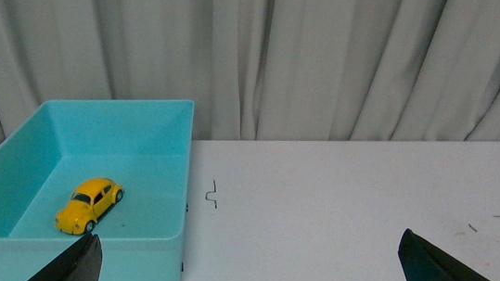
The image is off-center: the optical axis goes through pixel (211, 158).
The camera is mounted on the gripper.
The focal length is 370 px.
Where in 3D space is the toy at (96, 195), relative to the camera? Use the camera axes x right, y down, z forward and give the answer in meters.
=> (-0.143, 0.046, 0.465)
